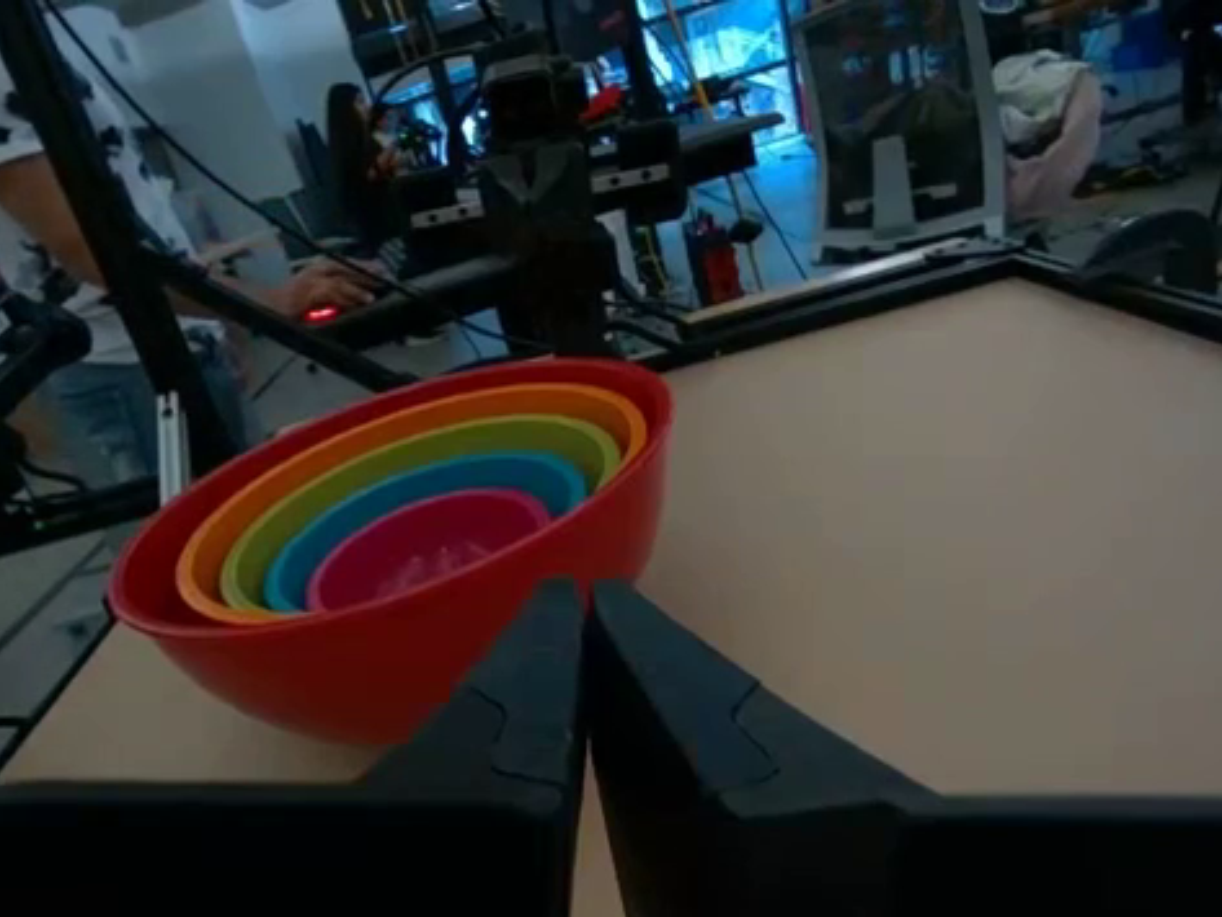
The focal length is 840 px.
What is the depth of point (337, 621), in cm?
27.3
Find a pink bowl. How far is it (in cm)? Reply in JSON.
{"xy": [448, 530], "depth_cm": 42.3}
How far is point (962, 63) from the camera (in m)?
2.05
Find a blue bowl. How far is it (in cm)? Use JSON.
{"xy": [533, 473], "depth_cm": 42.2}
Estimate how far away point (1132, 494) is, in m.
0.38
